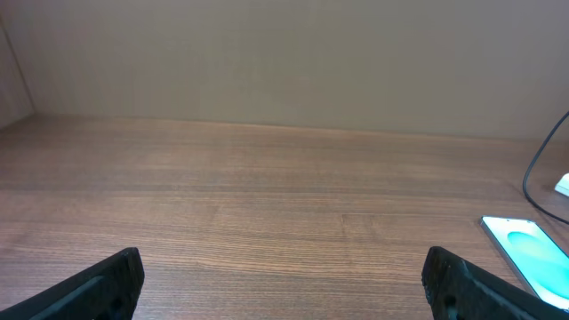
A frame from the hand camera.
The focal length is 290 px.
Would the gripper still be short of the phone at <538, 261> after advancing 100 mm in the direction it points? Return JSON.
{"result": true}

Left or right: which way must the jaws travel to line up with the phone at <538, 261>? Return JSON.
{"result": "right"}

